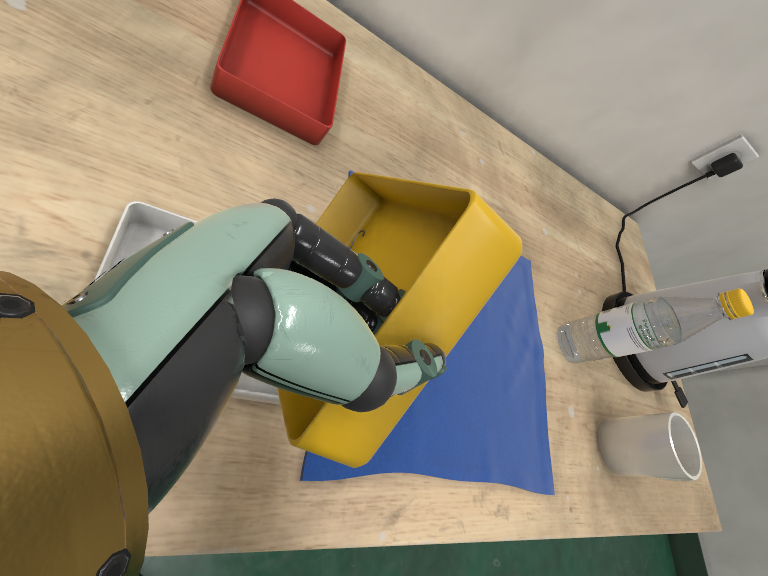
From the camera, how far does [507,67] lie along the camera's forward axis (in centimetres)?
62.8

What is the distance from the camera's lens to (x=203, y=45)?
1.301ft

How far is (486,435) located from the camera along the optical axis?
0.431m

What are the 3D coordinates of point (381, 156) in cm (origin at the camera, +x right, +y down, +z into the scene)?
(-0.3, -16.8, 49.5)

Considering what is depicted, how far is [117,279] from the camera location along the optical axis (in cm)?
6.4

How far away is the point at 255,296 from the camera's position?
0.252 feet

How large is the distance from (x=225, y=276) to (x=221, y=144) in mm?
348

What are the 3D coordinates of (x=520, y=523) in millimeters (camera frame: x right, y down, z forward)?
(149, 257, 421)

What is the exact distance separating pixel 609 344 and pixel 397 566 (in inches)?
41.70

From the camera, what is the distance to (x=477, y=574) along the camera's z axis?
133.3cm

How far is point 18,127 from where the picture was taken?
0.920ft

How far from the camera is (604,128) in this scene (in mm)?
723

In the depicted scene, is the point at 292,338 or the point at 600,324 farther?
the point at 600,324

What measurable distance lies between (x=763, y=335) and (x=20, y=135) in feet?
2.755

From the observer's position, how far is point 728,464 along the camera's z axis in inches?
76.75

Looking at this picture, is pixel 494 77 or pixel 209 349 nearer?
pixel 209 349

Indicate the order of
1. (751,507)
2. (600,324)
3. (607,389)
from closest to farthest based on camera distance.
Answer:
(600,324) < (607,389) < (751,507)

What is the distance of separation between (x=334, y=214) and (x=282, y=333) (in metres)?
0.215

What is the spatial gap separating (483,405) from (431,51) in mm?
538

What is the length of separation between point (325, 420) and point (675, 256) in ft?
4.226

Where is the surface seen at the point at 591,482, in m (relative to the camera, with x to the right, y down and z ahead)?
(0.276, 0.258, 0.513)

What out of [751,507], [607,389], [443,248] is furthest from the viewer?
[751,507]

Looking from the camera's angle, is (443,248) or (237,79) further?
(237,79)
